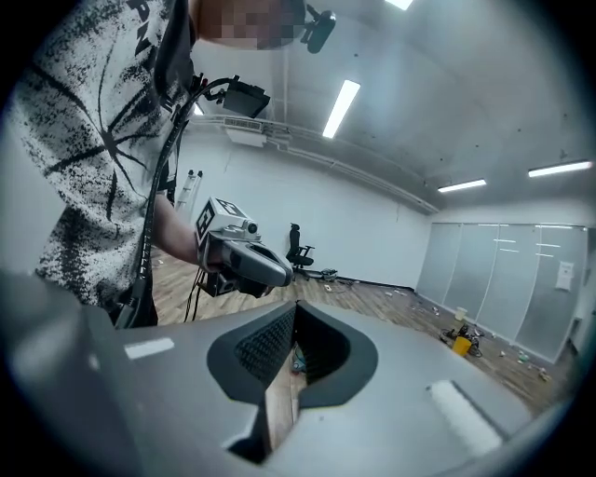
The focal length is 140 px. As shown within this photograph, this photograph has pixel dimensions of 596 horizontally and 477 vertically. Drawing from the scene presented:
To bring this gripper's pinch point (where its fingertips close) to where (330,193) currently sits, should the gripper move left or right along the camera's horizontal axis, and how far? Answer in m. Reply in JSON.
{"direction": "right", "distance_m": 0.829}

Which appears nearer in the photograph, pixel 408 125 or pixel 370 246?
pixel 408 125

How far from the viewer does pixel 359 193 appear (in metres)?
3.524

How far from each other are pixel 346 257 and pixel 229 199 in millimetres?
3581

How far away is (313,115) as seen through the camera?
2568 mm

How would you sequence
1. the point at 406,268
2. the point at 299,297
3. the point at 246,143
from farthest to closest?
the point at 406,268 > the point at 246,143 > the point at 299,297

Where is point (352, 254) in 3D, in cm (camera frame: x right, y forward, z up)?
(151.8, 376.9, -62.5)

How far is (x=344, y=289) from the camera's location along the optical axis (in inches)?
98.13

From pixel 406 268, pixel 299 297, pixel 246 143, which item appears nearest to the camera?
pixel 299 297

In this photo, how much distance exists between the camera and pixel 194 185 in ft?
10.827

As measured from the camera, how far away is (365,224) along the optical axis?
3651 millimetres

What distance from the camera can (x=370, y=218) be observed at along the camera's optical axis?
3630 mm

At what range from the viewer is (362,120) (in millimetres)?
2480

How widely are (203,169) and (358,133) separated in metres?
4.245

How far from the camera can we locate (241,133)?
10.137 feet

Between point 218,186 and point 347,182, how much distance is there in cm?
348.6

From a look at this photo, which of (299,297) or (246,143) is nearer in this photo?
(299,297)

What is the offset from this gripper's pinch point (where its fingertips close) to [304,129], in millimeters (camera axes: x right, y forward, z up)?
(134, 2630, 2349)

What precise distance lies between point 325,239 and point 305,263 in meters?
0.868

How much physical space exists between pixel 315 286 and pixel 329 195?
230.5 centimetres

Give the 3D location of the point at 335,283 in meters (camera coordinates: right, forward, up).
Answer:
(0.743, 2.654, -1.019)

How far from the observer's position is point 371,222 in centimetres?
364.7

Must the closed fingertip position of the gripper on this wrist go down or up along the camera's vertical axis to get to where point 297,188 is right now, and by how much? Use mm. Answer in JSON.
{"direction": "up", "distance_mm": 1174}

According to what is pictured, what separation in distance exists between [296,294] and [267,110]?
3.623 m

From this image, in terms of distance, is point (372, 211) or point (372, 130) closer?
point (372, 130)

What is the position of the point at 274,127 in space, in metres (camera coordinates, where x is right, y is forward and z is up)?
(-0.618, 3.082, 2.700)

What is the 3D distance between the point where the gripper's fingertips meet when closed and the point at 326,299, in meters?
2.149
